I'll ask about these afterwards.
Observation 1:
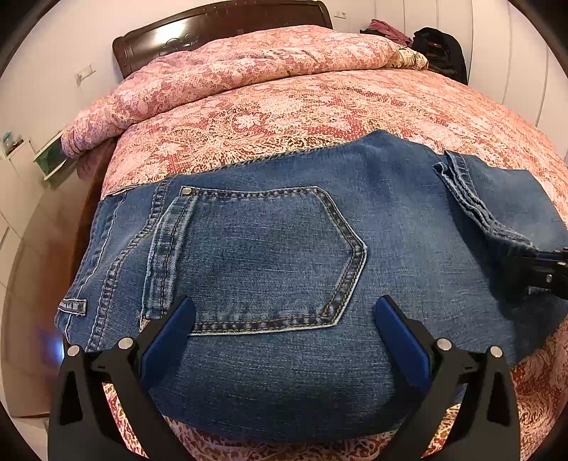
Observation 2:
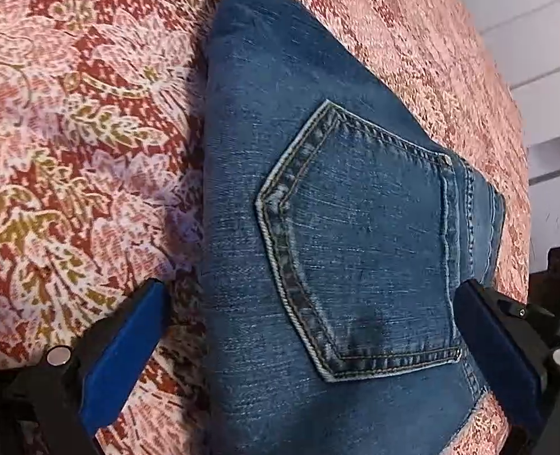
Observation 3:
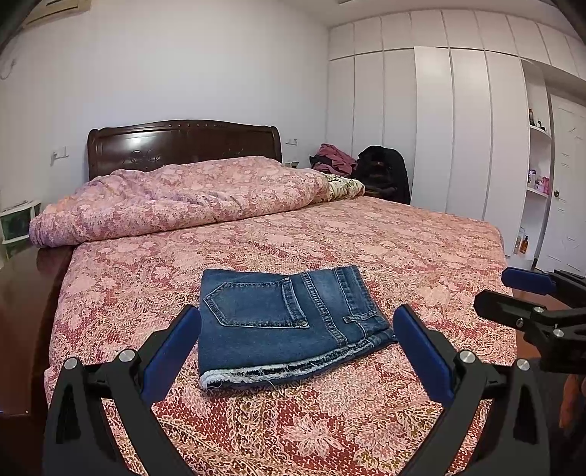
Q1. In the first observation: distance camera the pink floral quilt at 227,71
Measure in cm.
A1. Maybe 48.7 cm.

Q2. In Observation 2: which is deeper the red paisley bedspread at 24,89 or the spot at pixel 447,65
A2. The spot at pixel 447,65, it's more distant.

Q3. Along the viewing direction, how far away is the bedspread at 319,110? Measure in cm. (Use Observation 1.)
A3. Roughly 31.8 cm.

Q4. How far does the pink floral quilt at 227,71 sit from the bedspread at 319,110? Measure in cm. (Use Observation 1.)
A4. Somewhere around 39.3 cm.

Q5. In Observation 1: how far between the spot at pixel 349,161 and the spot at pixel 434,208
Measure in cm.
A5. Somewhere around 8.9 cm.

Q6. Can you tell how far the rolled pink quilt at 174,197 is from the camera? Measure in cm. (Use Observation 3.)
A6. Maybe 87.9 cm.

